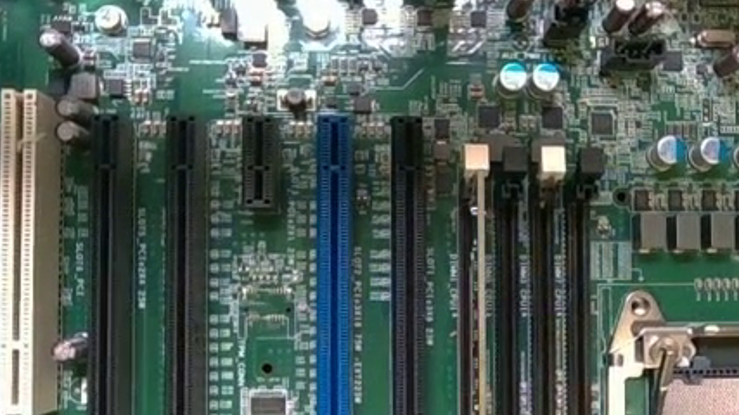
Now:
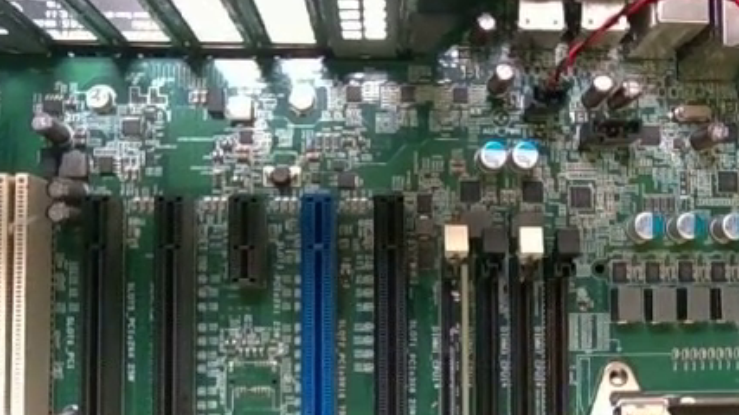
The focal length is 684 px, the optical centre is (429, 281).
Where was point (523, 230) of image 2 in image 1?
[545, 149]
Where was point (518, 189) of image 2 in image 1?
[538, 114]
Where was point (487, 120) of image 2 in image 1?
[505, 44]
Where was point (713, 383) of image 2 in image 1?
[737, 313]
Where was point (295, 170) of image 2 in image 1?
[309, 94]
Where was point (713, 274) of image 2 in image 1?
[737, 202]
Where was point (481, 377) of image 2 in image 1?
[501, 306]
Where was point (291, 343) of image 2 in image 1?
[306, 270]
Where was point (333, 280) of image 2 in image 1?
[349, 205]
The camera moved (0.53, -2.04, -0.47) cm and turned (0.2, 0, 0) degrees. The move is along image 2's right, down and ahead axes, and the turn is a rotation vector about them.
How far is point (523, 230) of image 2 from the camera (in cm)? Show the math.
Match in image 1: (545, 149)
Lens distortion: small
With the camera's turn undone = (545, 149) rotated by (-0.2, 0, 0) degrees = (545, 151)
Parallax in y = 151 − 230 = -79 px
Pixels from centre = 151 − 281 = -130 px
Depth = (focal length × move down − pixels from centre × move ahead) ÷ parallax = (684 × (-2.04) − (-130) × (-0.47)) ÷ (-79) = (-1395.36 − 61.1) ÷ (-79) = -1456.46 ÷ (-79) = 18.4 cm
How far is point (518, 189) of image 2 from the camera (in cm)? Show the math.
Match in image 1: (538, 114)
Lens distortion: small
With the camera's turn undone = (538, 114) rotated by (-0.2, 0, 0) degrees = (538, 117)
Parallax in y = 117 − 189 = -72 px
Pixels from centre = 117 − 281 = -164 px
Depth = (focal length × move down − pixels from centre × move ahead) ÷ parallax = (684 × (-2.04) − (-164) × (-0.47)) ÷ (-72) = (-1395.36 − 77.08) ÷ (-72) = -1472.44 ÷ (-72) = 20.5 cm
